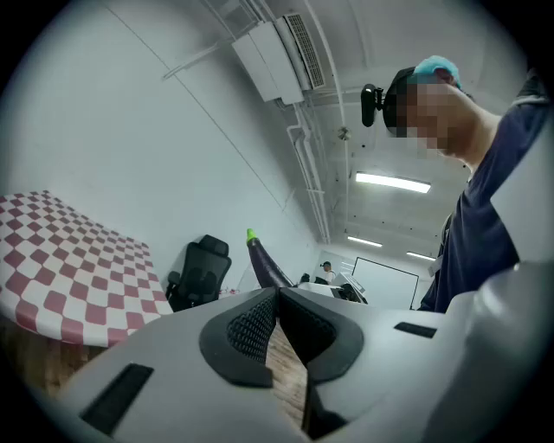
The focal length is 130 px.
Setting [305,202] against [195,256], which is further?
[305,202]

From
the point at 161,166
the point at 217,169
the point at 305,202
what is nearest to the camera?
the point at 161,166

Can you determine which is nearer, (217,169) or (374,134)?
(217,169)

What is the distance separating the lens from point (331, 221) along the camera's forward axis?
3.478 meters

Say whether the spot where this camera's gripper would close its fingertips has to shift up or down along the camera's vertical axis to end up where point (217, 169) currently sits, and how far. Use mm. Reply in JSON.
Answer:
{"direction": "up", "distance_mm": 506}

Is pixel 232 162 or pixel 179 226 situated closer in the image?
pixel 179 226

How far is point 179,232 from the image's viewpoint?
35.48 inches

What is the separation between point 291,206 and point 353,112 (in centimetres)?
160.4

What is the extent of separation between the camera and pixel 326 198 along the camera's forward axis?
255.4 cm

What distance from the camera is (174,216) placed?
848mm

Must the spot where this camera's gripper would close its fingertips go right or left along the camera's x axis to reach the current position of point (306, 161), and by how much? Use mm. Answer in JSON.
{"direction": "right", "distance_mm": 382}

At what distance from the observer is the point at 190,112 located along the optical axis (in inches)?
27.49

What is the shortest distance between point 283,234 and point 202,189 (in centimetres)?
145.1

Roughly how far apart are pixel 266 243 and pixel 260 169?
997 mm

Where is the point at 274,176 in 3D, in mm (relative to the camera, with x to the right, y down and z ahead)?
(-6, -582, 1654)

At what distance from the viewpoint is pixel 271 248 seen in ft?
6.404

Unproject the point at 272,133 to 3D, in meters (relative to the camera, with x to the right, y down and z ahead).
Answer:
(-0.037, -1.067, 1.412)

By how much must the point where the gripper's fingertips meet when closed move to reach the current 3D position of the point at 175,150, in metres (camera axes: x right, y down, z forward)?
(-0.716, -0.553, 0.616)

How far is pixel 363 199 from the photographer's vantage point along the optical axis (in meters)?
2.481

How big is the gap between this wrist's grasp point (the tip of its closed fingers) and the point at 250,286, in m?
1.571

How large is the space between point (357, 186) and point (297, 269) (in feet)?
7.435

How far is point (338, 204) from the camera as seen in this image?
310.0cm

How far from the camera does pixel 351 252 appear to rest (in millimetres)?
3742

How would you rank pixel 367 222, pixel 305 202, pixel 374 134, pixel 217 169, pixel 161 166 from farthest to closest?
pixel 367 222 → pixel 305 202 → pixel 374 134 → pixel 217 169 → pixel 161 166

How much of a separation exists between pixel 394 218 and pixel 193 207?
3732mm

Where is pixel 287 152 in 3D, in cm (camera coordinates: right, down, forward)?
(18.0, -98.9, 174.5)

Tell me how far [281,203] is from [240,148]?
3.219ft
